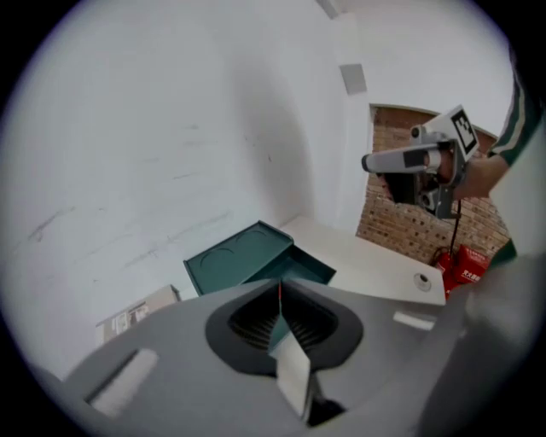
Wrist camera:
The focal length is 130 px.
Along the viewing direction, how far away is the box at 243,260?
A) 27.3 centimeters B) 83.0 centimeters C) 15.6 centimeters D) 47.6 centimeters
A
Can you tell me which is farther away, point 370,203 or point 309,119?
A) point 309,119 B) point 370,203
B
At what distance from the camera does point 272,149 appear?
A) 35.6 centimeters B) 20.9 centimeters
A
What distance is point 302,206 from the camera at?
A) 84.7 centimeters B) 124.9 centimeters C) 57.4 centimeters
C
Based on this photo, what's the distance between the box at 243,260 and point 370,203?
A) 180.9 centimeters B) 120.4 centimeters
B
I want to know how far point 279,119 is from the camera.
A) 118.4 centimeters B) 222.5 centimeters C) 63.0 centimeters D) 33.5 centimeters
D
